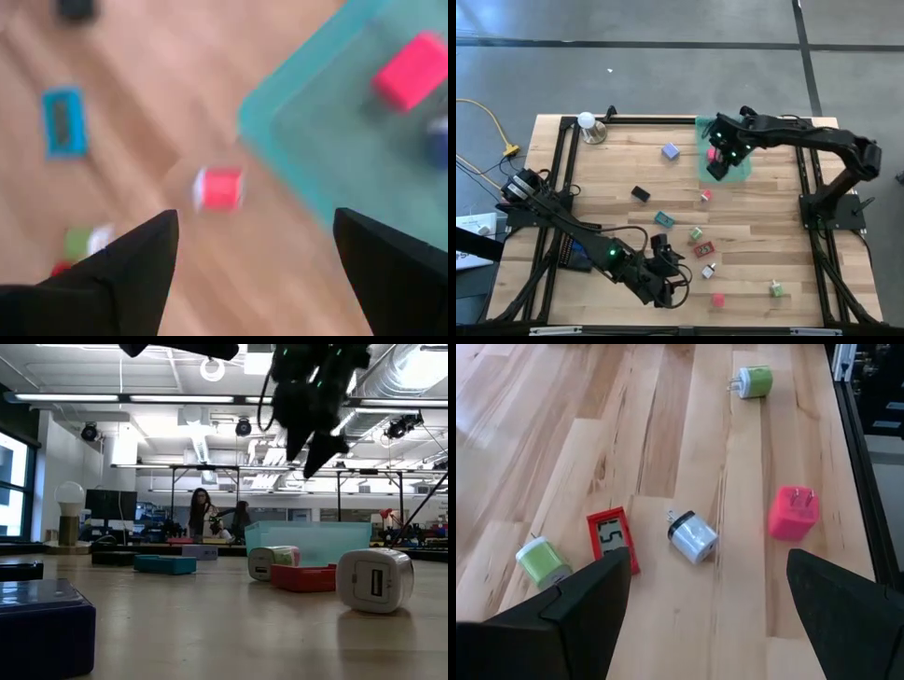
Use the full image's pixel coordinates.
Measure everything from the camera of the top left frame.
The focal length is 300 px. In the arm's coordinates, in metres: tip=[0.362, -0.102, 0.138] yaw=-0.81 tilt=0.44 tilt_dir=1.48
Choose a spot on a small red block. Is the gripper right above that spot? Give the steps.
Small red block: pixel (218, 187)
Spot straight below the gripper: (300, 185)
Offset right in the image ≈ -0.059 m
Offset up in the image ≈ -0.001 m
Image right, in the arm's axes = (cos(yaw), sin(yaw)) = (cos(-0.81), sin(-0.81)) = (0.689, -0.724)
Image up, in the arm's axes = (-sin(yaw), cos(yaw)) = (0.724, 0.689)
Move = offset right × image right + offset up × image up = -0.059 × (0.689, -0.724) + (-0.001) × (0.724, 0.689) = (-0.041, 0.042) m
Goal = tip + move = (0.362, -0.102) + (-0.041, 0.042) = (0.321, -0.060) m
Distance to move = √((-0.041)² + 0.042²) = 0.059 m
Lined up (within 0.02 m)? 0.059 ≥ 0.02, so no
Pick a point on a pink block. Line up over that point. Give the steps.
Pink block: pixel (415, 67)
Spot straight below the gripper: (300, 185)
Offset right in the image ≈ 0.075 m
Offset up in the image ≈ 0.080 m
Image right, in the arm's axes = (cos(yaw), sin(yaw)) = (cos(-0.81), sin(-0.81)) = (0.689, -0.724)
Image up, in the arm's axes = (-sin(yaw), cos(yaw)) = (0.724, 0.689)
Move = offset right × image right + offset up × image up = 0.075 × (0.689, -0.724) + 0.080 × (0.724, 0.689) = (0.110, 0.001) m
Goal = tip + move = (0.362, -0.102) + (0.110, 0.001) = (0.472, -0.101) m
Distance to move = √(0.110² + 0.001²) = 0.110 m
Lined up before moving (within 0.02 m)? 0.110 ≥ 0.02, so no
